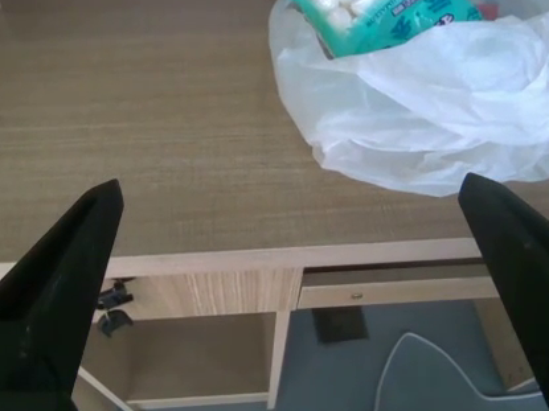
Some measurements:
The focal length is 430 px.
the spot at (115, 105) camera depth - 35.2 centimetres.
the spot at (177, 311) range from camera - 35.7 centimetres.
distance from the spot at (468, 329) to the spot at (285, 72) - 81.6 centimetres.
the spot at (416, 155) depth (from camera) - 24.9 centimetres.
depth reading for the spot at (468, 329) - 91.9 centimetres.
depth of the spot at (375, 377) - 85.2 centimetres.
